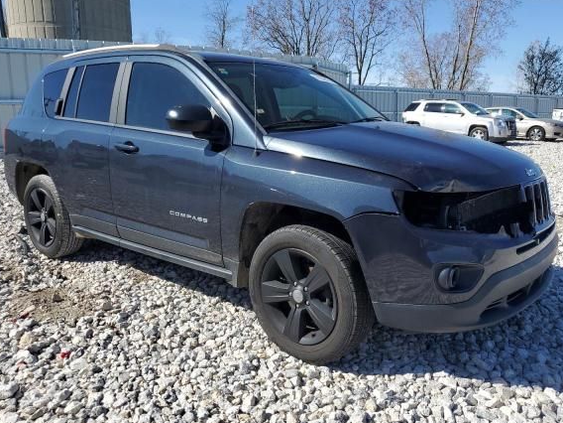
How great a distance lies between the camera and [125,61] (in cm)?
395

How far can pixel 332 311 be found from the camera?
9.22 feet

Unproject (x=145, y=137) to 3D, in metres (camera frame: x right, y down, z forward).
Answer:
(-0.98, -0.53, 3.60)

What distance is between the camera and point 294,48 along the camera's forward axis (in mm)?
42886

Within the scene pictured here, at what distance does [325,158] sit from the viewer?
2.78m

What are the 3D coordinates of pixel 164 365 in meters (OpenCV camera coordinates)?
(-0.71, 0.93, 3.00)

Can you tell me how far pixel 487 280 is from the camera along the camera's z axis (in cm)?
253

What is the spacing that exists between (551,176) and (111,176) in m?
9.65

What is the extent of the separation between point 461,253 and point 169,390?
67.6 inches

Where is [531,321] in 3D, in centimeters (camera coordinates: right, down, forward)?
(178, 78, 351)

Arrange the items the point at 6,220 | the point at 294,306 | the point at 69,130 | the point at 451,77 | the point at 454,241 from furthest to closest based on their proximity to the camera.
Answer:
the point at 451,77
the point at 6,220
the point at 69,130
the point at 294,306
the point at 454,241

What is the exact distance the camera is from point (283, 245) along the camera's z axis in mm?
2907

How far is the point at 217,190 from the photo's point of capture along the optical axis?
3.14 metres

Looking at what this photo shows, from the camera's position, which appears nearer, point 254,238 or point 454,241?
point 454,241

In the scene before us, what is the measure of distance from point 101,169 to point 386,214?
240 centimetres

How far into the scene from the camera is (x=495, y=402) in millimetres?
2604

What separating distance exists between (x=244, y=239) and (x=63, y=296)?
1.83 meters

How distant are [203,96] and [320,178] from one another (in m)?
1.12

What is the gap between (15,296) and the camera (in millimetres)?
4016

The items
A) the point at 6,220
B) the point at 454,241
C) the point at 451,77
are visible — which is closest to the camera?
the point at 454,241

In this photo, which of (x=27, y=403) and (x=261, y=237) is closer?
(x=27, y=403)

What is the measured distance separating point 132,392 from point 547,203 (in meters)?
2.78
